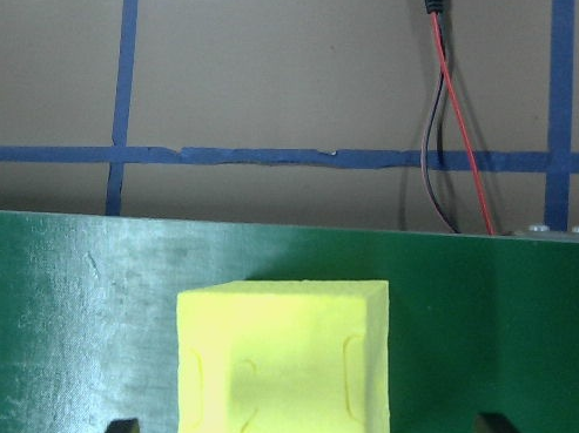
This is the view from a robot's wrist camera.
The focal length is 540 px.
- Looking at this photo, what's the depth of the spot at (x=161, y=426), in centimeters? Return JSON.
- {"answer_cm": 22.2}
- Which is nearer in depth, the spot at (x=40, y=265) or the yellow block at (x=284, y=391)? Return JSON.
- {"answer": "yellow block at (x=284, y=391)"}
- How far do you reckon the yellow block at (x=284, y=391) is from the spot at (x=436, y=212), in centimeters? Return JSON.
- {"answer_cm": 15.0}
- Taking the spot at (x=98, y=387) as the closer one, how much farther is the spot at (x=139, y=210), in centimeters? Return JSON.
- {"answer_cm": 8.4}
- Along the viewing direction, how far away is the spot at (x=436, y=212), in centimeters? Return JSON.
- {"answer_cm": 27.4}
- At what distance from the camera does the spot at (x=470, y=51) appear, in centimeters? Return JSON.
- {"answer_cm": 27.7}
